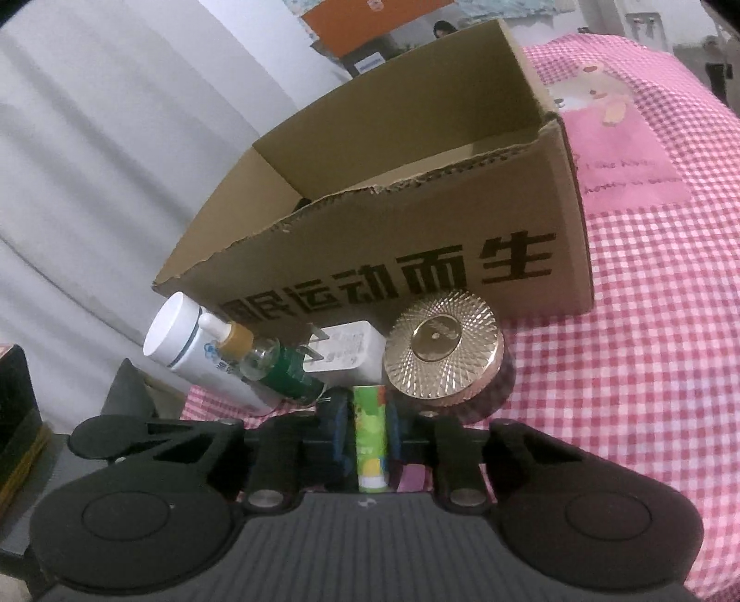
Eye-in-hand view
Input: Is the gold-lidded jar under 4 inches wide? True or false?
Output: true
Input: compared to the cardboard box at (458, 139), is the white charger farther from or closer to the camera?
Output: closer
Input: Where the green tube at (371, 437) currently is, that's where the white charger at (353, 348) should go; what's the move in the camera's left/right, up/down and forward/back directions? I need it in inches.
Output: right by 0.4 inches, then down by 0.9 inches, then back by 2.6 inches
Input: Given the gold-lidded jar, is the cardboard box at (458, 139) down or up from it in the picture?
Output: up
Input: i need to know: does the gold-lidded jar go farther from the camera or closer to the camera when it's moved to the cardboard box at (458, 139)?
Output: farther
